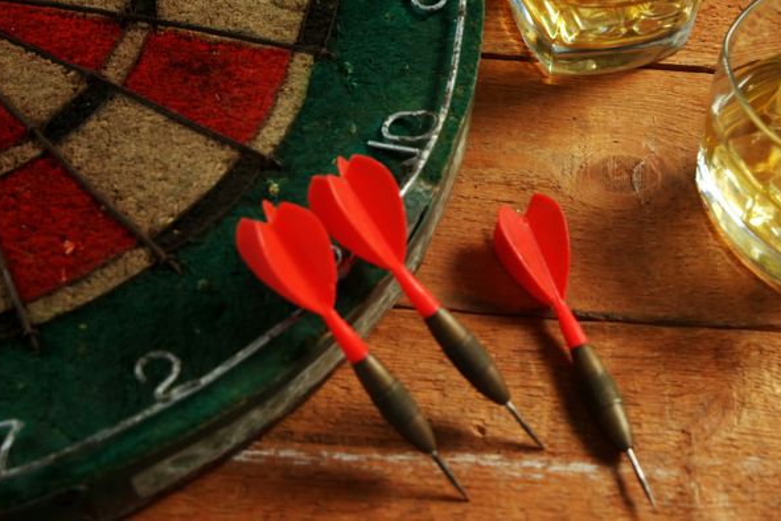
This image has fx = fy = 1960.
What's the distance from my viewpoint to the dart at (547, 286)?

About 71.9 cm

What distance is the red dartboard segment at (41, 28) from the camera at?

About 75.0 cm

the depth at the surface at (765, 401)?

About 71.5 cm

